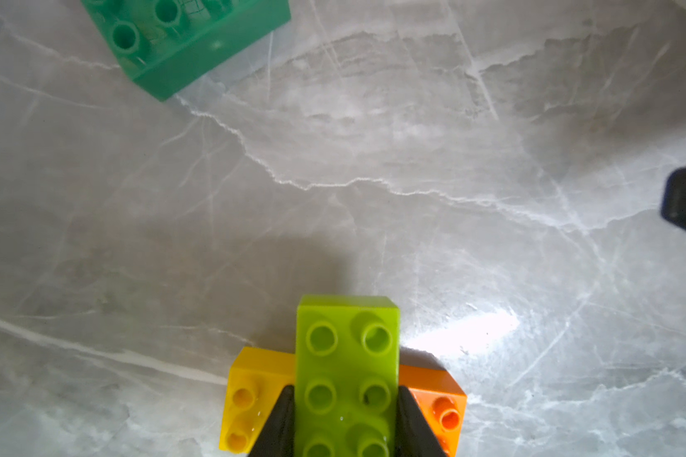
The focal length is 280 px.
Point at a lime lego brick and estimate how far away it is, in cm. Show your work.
Location: (346, 328)
Edge pixels: (295, 396), (396, 398)
Apparent size = √((396 - 295)² + (398 - 396)²) = 101 px
True size ≈ 3.0 cm
Distance from the camera = focal length × true size / apparent size = 280 × 3.0 / 101 = 8.3 cm
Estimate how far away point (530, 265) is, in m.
0.131
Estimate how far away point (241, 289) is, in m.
0.124
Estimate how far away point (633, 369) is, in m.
0.138
